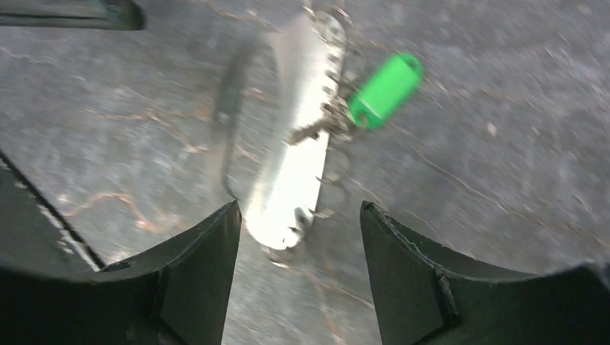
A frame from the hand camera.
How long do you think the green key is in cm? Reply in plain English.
5.0cm.
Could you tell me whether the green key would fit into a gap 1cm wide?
No.
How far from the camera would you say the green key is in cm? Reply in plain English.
Maybe 17.5cm.
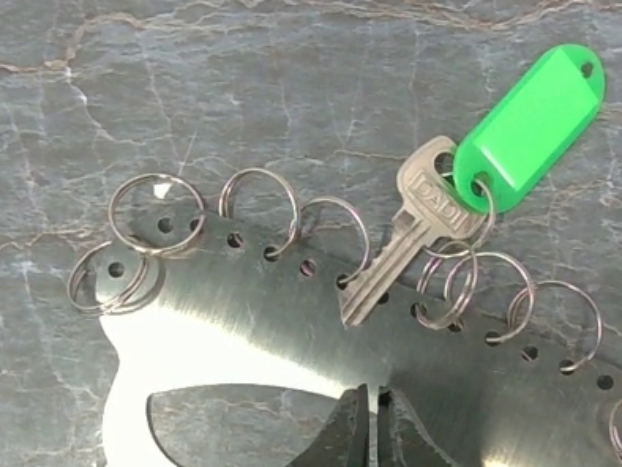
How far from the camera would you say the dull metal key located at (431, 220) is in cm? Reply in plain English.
Maybe 17.7cm.
